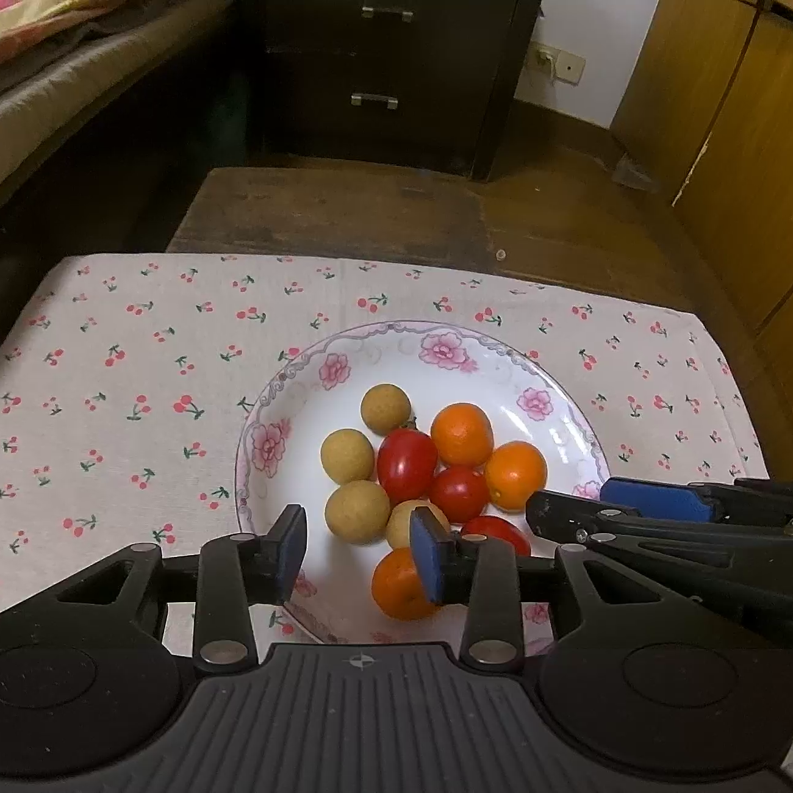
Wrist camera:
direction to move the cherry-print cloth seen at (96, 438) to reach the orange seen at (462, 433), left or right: right
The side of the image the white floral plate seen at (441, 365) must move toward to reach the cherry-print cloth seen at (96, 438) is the left.
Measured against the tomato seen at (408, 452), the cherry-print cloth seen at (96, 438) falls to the left in the image.
